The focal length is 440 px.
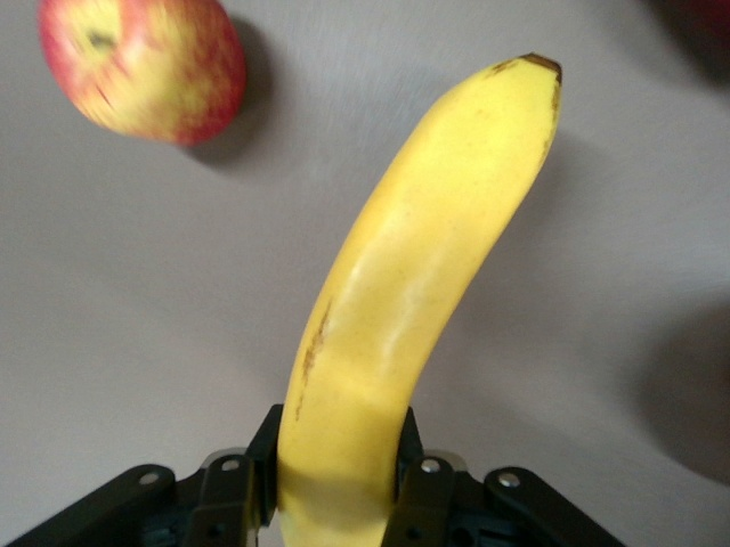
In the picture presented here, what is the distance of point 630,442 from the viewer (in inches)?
7.52

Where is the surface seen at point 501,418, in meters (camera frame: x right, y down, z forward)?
(0.062, 0.066, 0.206)

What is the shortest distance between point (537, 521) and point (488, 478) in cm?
1.8

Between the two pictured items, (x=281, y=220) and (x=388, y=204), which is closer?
(x=388, y=204)

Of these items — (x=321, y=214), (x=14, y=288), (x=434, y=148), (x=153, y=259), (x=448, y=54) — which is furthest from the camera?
(x=14, y=288)

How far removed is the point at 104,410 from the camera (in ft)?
0.92

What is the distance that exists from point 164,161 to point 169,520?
189 mm

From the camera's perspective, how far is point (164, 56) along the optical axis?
0.16 meters

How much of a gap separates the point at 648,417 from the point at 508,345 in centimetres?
6.5

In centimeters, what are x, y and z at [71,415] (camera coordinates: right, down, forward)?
(-19.8, 9.1, 29.1)

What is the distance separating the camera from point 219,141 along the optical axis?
22.5cm

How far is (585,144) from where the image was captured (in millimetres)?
177

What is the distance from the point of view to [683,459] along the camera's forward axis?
0.610ft

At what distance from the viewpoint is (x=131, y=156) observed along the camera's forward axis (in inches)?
9.53

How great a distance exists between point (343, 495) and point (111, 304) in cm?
21.4

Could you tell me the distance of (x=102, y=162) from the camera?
0.816 ft

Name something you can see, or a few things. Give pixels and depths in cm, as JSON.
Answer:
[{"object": "yellow banana", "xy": [411, 296], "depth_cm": 10.6}, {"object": "apple", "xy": [143, 68], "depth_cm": 15.9}]

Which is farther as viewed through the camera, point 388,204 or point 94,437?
point 94,437
